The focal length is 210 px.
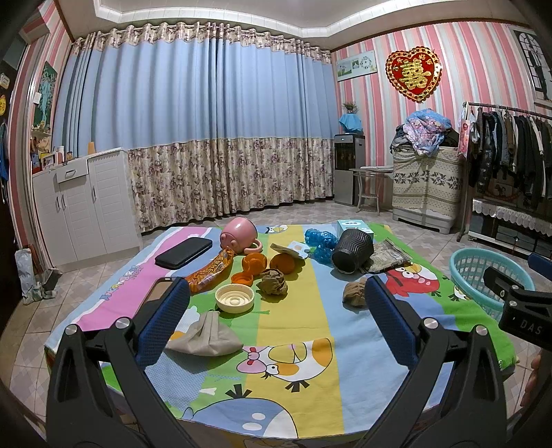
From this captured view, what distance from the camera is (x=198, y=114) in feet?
6.94

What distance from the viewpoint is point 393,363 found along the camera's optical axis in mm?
170

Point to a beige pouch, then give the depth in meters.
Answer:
(207, 336), 0.202 meters

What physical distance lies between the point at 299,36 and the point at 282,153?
6.337ft

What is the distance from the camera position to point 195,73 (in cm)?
194.0

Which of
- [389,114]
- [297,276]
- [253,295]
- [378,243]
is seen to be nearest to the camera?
[253,295]

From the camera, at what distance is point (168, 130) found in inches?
78.13

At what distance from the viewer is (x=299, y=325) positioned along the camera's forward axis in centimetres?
26.4

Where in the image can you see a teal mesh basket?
[469, 275]

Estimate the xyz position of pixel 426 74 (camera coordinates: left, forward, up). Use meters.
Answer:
(-1.853, 1.654, 1.776)

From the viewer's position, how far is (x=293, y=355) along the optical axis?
201 millimetres

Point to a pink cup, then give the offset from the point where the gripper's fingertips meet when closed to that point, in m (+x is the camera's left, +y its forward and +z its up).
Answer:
(240, 234), offset (0.081, 0.353, -0.001)

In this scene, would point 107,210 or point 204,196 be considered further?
point 204,196

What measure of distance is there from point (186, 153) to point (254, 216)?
1.12 meters

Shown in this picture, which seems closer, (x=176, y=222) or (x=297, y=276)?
(x=297, y=276)

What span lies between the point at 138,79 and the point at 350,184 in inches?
120.25

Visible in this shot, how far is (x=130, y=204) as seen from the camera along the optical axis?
1.47m

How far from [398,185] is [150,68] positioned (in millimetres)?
3123

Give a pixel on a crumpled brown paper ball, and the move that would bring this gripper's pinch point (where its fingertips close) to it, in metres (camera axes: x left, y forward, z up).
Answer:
[273, 282], offset (0.003, 0.191, -0.063)

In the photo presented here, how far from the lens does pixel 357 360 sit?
0.602ft

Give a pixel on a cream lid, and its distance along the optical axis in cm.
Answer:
[235,298], 32.2 cm

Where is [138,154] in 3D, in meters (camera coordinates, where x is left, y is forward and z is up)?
(1.454, 1.851, 0.688)

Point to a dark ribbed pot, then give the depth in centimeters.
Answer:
(354, 251), 36.9 centimeters
